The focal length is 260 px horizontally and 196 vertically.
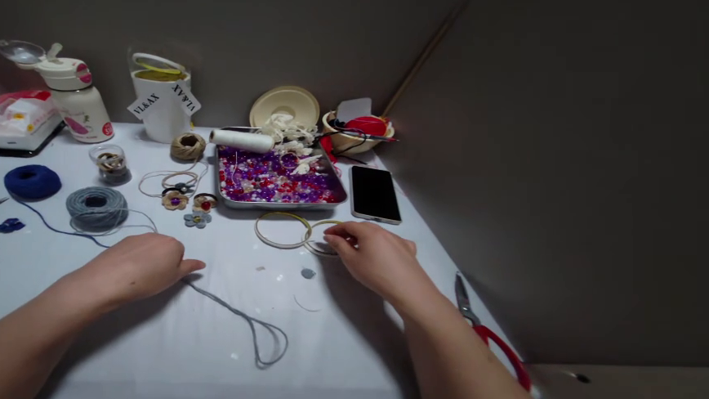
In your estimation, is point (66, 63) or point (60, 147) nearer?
point (66, 63)

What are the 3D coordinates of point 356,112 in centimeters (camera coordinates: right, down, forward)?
(0.2, -23.6, 60.9)

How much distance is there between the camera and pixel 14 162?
9.97 inches

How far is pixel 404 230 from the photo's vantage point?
0.492m

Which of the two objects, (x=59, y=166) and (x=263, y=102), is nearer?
(x=59, y=166)

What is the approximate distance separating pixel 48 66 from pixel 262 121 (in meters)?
0.389

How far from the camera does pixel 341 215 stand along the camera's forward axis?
1.519 feet

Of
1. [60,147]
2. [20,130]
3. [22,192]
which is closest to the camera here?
[22,192]

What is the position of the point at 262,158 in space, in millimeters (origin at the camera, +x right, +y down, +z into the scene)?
(-155, -105, 478)

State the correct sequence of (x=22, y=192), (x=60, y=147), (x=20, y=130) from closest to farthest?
(x=22, y=192)
(x=20, y=130)
(x=60, y=147)

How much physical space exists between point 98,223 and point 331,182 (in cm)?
37.4

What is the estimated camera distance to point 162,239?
7.84 inches

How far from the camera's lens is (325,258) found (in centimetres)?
38.4

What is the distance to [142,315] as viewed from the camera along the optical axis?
0.700ft

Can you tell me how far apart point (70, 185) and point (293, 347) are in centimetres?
44.9

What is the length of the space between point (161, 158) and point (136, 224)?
0.649 ft

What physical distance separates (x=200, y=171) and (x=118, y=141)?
0.213 m

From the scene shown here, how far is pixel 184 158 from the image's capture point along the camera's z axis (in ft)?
1.335

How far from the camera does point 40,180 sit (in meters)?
0.231

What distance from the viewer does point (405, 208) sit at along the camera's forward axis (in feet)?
1.746

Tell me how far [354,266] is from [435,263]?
192mm

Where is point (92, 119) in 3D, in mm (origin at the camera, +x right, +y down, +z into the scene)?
(-438, -203, 328)
